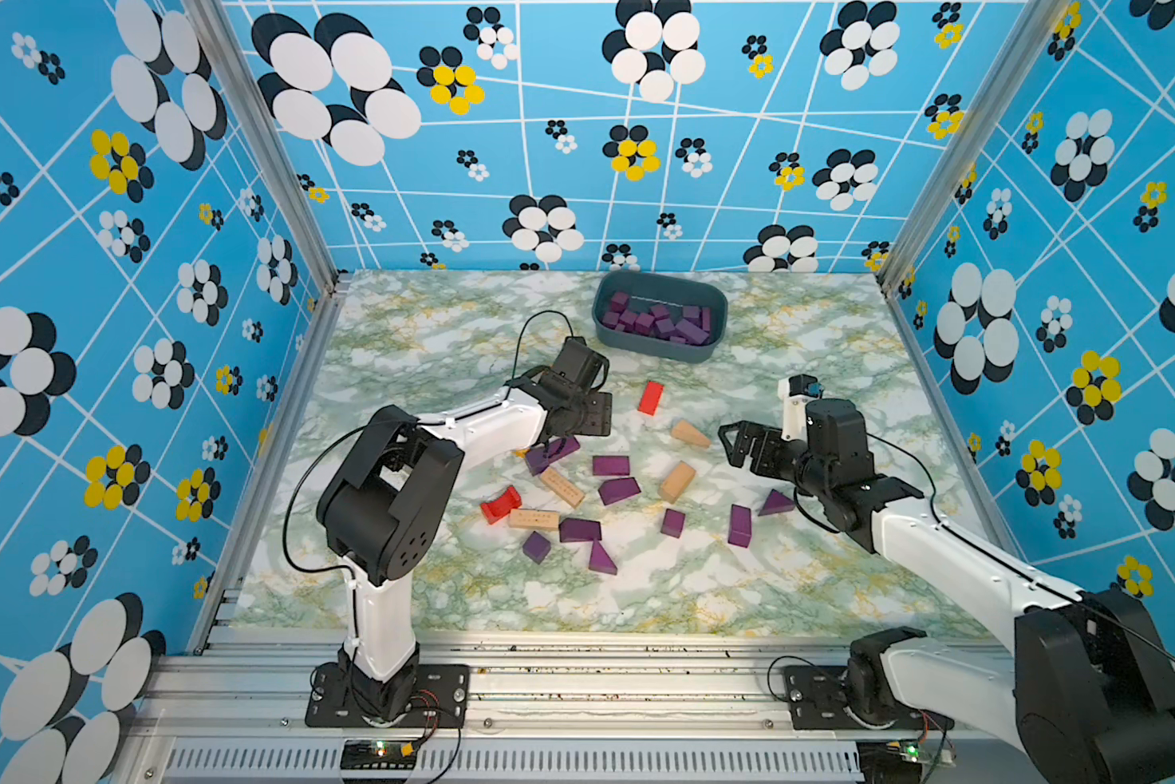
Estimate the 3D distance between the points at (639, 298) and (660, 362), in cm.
16.2
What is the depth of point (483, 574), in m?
0.85
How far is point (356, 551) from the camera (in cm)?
50.4
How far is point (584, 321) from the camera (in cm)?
115.5
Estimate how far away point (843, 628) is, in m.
0.81
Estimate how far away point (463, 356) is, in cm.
110.8
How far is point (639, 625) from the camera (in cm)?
81.0
